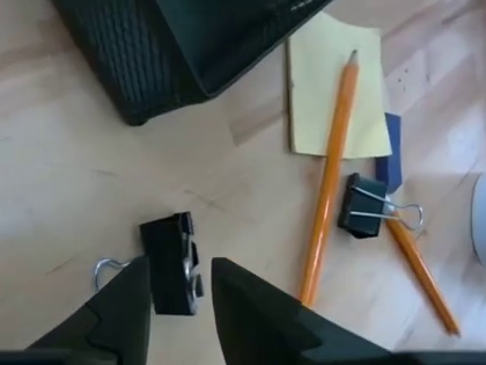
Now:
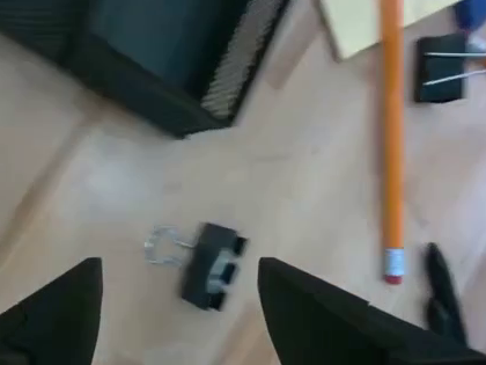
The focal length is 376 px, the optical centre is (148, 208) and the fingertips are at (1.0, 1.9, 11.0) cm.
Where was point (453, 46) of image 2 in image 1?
[374, 190]
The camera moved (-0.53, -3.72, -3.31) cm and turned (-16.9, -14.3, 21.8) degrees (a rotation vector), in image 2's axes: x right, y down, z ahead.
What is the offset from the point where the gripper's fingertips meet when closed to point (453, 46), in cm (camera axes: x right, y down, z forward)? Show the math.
Same point in image 1: (374, 190)
Lens distortion: small
With the camera's turn undone = (374, 190) rotated by (16.9, 14.3, -21.8) degrees = (506, -79)
Disparity in y = -79 − 46 = -125 px
Pixels from centre = -79 − 208 = -287 px
Depth = (focal length × move down − pixels from centre × move ahead) / disparity = (376 × (-3.72) − (-287) × (-3.31)) / (-125) = (-1398.72 − 949.97) / (-125) = -2348.69 / (-125) = 18.8 cm
Right of the camera ≈ 15.5 cm
Down from the camera ≈ -8.2 cm
From the fingertips = (right, down, depth) − fingertips = (15.5, -8.2, 18.8) − (1.0, 1.9, 11.0) = (14.5, -10.1, 7.8) cm
Would closing now pinch that exact spot? no
